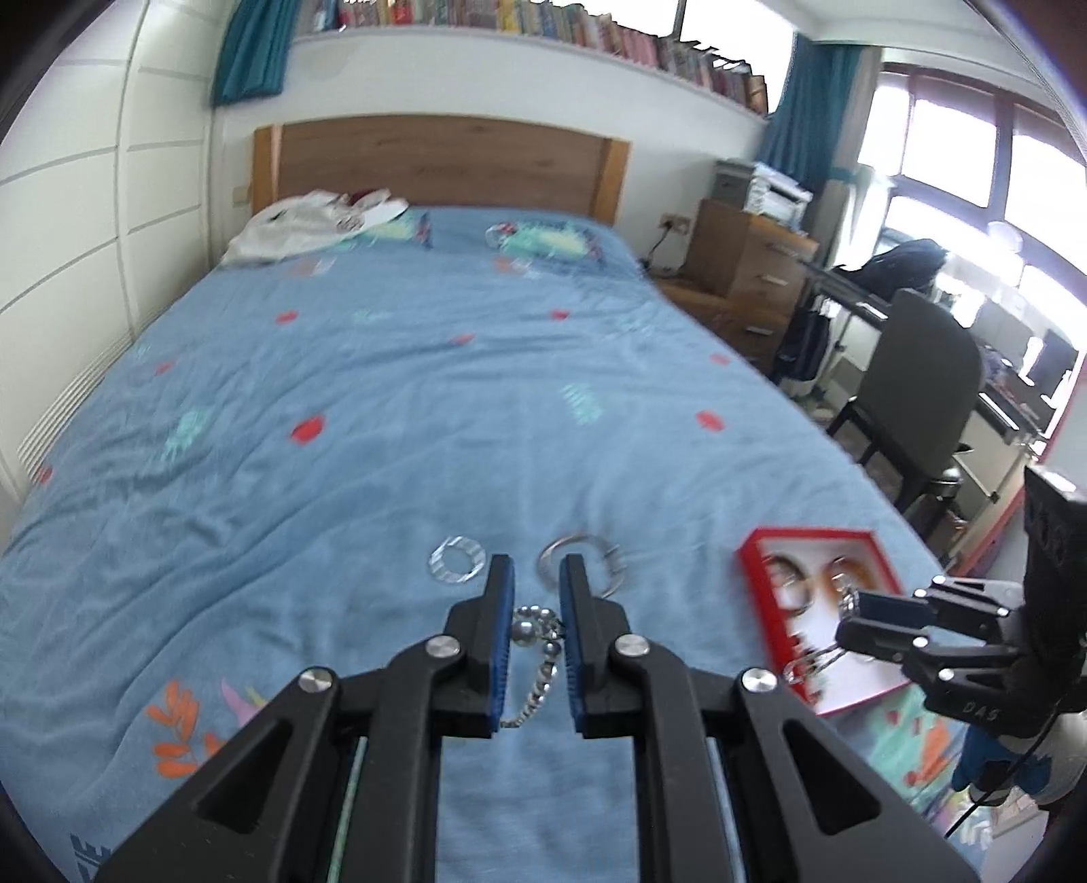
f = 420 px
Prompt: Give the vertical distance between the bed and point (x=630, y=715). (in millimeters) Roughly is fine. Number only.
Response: 211

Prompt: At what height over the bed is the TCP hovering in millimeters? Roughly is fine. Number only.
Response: 178

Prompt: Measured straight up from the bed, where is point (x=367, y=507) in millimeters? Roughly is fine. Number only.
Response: 0

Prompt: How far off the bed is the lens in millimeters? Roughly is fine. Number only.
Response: 287

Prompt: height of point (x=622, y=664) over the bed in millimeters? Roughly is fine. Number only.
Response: 212

